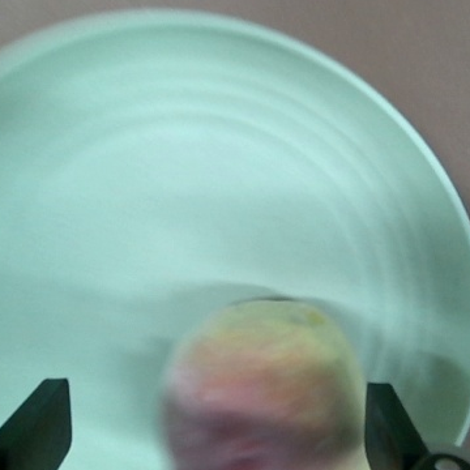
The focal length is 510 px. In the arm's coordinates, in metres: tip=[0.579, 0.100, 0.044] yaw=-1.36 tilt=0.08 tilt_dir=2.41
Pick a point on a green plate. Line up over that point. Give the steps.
Green plate: pixel (135, 174)
Where the gripper would land: (222, 393)
Gap right in the picture: about -0.036 m
Gap up in the picture: about 0.068 m
Picture right, in the arm's axes = (cos(yaw), sin(yaw)) = (cos(-1.36), sin(-1.36)) = (0.209, -0.978)
Picture up, in the arm's axes = (-sin(yaw), cos(yaw)) = (0.978, 0.209)
Move = gap right * picture right + gap up * picture up = -0.036 * (0.209, -0.978) + 0.068 * (0.978, 0.209) = (0.059, 0.049) m
New position = tip + move = (0.579, 0.100) + (0.059, 0.049) = (0.638, 0.149) m
Distance to move = sqrt(0.059^2 + 0.049^2) = 0.077 m
Lined up before moving (within 0.02 m)? 0.077 >= 0.02, so no
